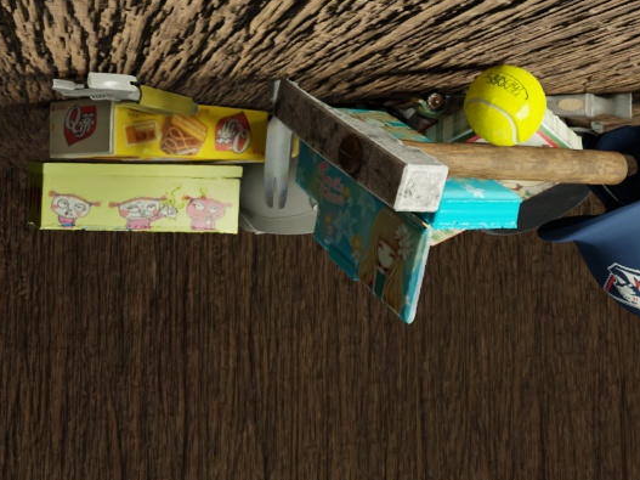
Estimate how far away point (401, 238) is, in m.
0.958
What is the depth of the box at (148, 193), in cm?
125.0
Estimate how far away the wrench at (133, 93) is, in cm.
105.0
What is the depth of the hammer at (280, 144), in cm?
114.8
